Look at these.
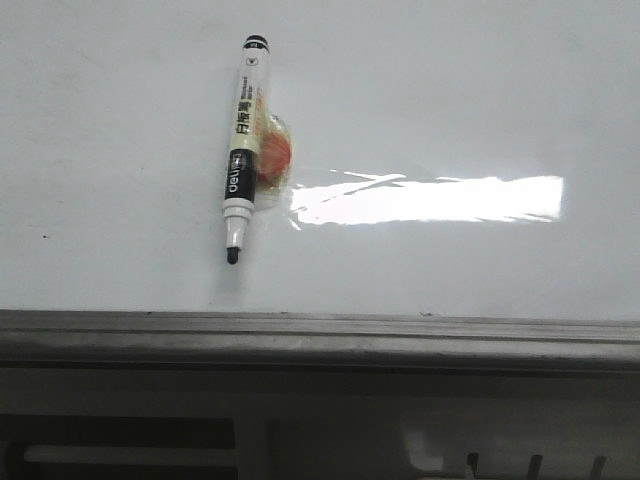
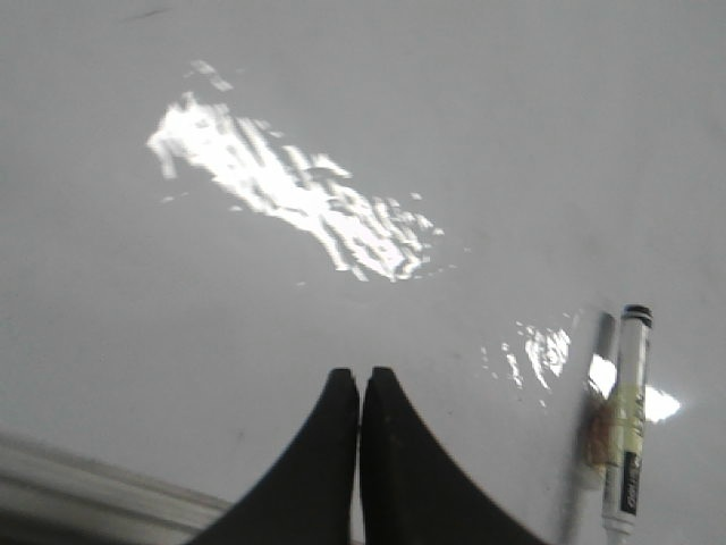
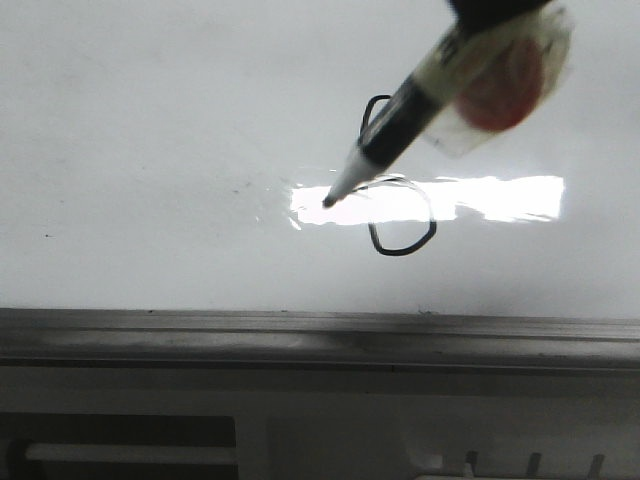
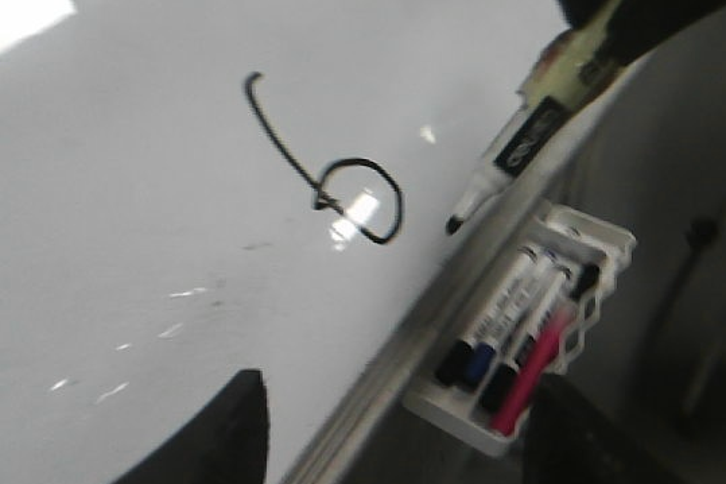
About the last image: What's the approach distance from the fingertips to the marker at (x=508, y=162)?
12.1 centimetres ahead.
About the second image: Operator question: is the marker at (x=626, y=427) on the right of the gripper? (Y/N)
Y
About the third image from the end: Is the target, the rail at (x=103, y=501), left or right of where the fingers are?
I'd say left.
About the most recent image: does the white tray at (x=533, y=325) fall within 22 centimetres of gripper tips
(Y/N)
N
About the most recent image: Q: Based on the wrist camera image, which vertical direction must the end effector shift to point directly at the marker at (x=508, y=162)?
Should be up.
